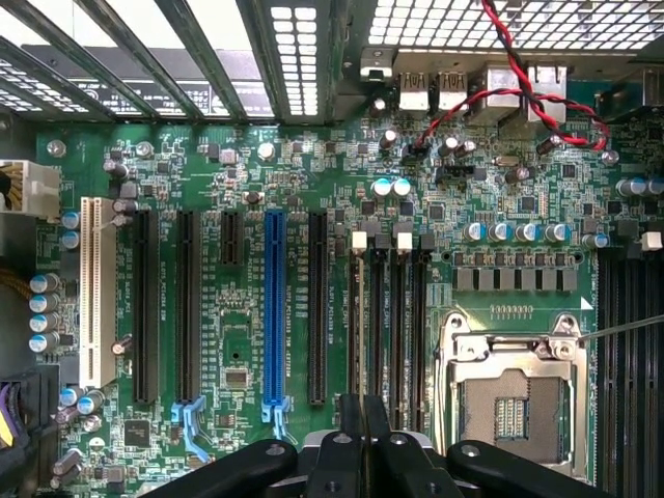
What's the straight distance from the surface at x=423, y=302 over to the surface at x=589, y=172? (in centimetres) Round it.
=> 11 centimetres.
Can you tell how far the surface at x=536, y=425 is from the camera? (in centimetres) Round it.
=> 20 centimetres.
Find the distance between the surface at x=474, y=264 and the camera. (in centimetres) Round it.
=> 20 centimetres.
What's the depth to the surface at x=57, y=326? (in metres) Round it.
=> 0.19 metres.
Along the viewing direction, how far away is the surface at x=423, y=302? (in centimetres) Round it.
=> 20 centimetres.
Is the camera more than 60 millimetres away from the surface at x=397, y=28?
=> Yes.
